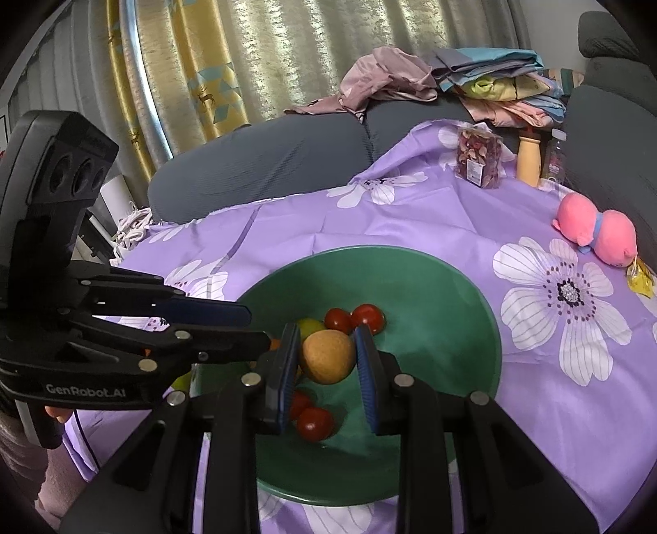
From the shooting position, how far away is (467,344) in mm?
156

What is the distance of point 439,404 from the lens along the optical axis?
2.51 inches

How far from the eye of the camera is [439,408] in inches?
2.45

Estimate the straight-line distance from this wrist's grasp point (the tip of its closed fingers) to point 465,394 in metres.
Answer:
0.11

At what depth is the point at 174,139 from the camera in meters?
0.91

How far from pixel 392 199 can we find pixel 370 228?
0.367 feet

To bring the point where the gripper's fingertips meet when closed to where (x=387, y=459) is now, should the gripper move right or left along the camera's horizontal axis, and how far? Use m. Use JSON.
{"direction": "right", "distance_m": 0.038}

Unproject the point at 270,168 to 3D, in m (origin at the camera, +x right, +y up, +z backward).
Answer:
(-0.157, 0.264, -0.615)

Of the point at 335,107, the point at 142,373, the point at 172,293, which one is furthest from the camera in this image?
the point at 335,107

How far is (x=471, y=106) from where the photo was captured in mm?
461

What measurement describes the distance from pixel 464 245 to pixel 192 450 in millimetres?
322

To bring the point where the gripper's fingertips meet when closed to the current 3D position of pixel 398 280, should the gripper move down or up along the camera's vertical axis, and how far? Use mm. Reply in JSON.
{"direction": "up", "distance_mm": 26}

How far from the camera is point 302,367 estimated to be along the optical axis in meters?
0.10

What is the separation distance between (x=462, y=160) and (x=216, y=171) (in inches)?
25.57

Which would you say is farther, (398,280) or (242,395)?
(398,280)

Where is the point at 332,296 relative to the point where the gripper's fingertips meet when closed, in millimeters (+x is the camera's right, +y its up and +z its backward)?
(1, 9, -120)

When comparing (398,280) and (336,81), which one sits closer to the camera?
(398,280)

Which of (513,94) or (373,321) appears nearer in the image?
(373,321)

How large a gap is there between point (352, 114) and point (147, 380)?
665 millimetres

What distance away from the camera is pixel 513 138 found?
45.6 cm

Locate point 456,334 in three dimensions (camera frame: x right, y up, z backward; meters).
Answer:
(0.097, -0.051, -0.172)

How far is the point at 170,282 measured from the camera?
35.5 cm

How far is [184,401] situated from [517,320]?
27.9 cm

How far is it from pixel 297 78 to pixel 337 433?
112.7cm

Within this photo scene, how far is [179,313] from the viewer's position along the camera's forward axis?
12.8cm

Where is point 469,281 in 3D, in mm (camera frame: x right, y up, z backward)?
(97, -9, -158)

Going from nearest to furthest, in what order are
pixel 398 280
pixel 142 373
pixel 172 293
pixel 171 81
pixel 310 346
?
pixel 142 373 < pixel 310 346 < pixel 172 293 < pixel 398 280 < pixel 171 81
